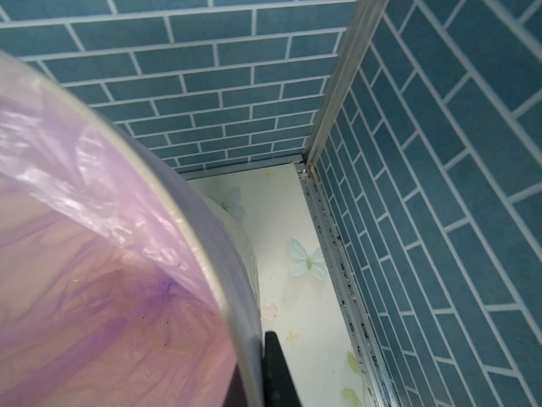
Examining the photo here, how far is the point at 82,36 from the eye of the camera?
12.48 inches

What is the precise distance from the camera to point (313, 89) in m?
0.51

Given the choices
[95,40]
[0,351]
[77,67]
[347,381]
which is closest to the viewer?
[0,351]

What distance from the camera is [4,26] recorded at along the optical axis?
11.26 inches

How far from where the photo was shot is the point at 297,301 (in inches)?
19.85

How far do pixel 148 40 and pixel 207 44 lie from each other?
0.09m

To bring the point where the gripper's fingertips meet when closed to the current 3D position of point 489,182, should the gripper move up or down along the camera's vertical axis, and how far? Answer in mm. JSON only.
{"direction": "up", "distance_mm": 76}

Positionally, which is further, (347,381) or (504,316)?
(347,381)

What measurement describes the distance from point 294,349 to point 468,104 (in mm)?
462

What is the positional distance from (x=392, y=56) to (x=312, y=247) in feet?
1.23

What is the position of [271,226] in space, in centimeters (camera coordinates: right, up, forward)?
(0.1, -5.6, 56.9)

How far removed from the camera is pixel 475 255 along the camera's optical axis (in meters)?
0.29

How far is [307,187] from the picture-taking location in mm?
644

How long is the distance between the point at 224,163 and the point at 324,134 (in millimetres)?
277

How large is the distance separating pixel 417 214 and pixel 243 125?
1.264ft

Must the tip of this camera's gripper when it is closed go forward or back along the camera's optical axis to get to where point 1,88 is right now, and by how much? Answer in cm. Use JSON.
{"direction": "back", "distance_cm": 2.8}

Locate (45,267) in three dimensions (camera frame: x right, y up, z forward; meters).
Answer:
(-0.171, -0.045, 0.161)

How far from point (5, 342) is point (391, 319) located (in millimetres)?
546

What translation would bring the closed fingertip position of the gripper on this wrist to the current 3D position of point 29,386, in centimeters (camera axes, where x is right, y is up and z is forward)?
(-15.9, -6.2, 5.0)

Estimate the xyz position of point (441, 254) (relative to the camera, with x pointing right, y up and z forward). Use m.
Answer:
(0.239, -0.068, 0.336)

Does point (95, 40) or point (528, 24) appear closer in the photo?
point (528, 24)

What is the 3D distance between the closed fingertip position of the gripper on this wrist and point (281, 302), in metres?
0.43

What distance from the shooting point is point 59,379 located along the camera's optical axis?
15.1cm

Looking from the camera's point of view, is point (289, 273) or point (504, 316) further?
point (289, 273)

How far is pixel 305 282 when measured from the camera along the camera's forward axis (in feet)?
1.72

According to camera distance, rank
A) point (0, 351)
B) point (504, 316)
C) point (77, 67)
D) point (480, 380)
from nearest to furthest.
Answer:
point (0, 351)
point (504, 316)
point (480, 380)
point (77, 67)

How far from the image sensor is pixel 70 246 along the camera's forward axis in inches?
6.74
